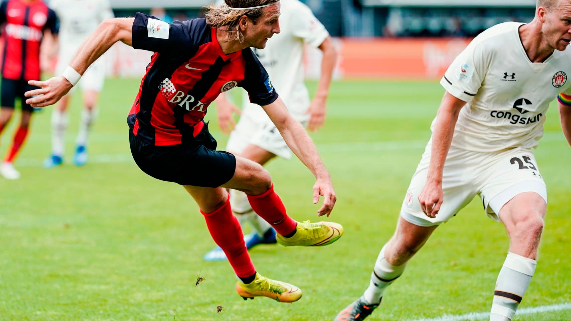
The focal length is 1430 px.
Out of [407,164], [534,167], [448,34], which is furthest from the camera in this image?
[448,34]

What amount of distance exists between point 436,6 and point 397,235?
2809 inches

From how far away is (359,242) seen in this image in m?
13.2

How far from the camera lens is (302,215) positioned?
15030 millimetres

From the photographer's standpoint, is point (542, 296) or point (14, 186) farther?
point (14, 186)

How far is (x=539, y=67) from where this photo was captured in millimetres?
7918

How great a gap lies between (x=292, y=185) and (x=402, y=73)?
41569 mm

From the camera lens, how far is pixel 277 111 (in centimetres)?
806

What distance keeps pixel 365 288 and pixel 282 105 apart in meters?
2.86

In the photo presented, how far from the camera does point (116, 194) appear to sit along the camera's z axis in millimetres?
17500

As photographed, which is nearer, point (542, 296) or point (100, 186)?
point (542, 296)

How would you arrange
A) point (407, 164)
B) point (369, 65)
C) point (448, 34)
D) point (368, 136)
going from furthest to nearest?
point (448, 34) → point (369, 65) → point (368, 136) → point (407, 164)

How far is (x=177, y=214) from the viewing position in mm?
15523

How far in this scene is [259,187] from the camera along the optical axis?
8437mm

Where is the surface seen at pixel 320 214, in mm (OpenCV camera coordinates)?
(182, 279, 7390)

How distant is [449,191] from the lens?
27.3 ft

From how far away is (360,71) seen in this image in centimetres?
6107

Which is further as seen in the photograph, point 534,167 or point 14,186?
point 14,186

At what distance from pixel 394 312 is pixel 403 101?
105 feet

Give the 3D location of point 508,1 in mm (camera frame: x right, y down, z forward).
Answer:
(11887, -8483, 76136)

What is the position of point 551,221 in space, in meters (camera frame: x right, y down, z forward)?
(2.70, 0.62, 14.46)

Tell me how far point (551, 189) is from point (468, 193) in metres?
9.65

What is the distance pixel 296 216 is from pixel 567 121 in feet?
21.9
